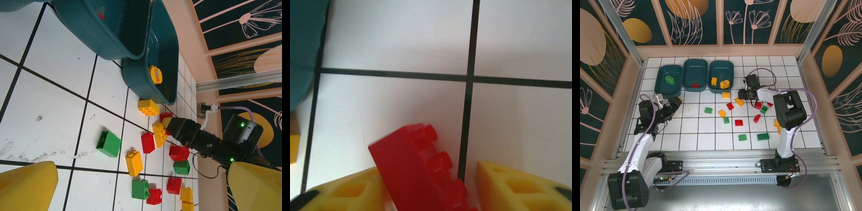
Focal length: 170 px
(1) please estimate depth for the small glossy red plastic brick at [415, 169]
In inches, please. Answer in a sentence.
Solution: I'd estimate 2.7 inches.
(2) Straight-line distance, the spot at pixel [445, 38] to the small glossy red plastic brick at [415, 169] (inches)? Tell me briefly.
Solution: Around 2.9 inches.
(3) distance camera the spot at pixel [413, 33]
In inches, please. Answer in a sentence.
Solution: It's roughly 4.1 inches from the lens.
